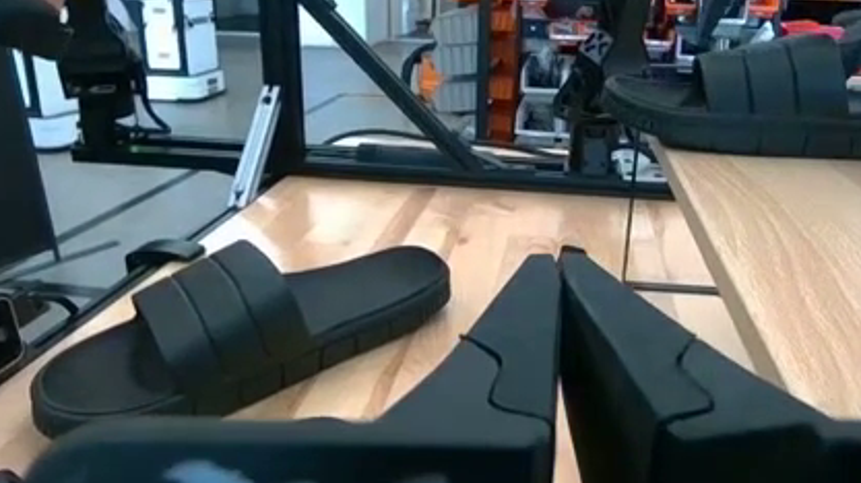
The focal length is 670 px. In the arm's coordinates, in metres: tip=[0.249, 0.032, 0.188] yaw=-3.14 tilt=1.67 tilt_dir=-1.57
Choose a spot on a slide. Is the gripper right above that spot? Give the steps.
Slide: pixel (835, 102)
Spot straight below the gripper: below the image
Error right in the image ≈ 0.174 m
Error up in the image ≈ 0.252 m
Image right, in the arm's axes = (cos(yaw), sin(yaw)) = (cos(-3.14), sin(-3.14)) = (-1.000, -0.002)
Image up, in the arm's axes = (-sin(yaw), cos(yaw)) = (0.002, -1.000)
Move = error right × image right + error up × image up = 0.174 × (-1.000, -0.002) + 0.252 × (0.002, -1.000) = (-0.173, -0.252) m
Target = tip + move = (0.249, 0.032) + (-0.173, -0.252) = (0.076, -0.220) m
Distance to move = √((-0.173)² + (-0.252)²) = 0.306 m
Lined up (within 0.02 m)? 0.306 ≥ 0.02, so no
